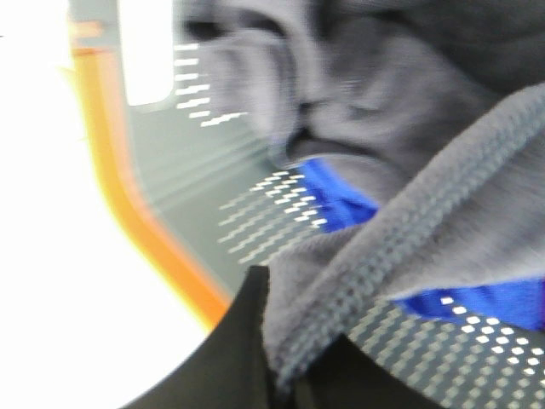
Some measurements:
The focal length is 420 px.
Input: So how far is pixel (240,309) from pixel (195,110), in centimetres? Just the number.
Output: 22.5
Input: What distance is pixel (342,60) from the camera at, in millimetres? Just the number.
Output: 198
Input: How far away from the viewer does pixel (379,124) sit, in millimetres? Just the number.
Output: 218
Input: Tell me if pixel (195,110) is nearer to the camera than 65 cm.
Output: yes
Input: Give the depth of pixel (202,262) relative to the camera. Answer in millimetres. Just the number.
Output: 274
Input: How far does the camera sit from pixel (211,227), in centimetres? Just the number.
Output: 29.6
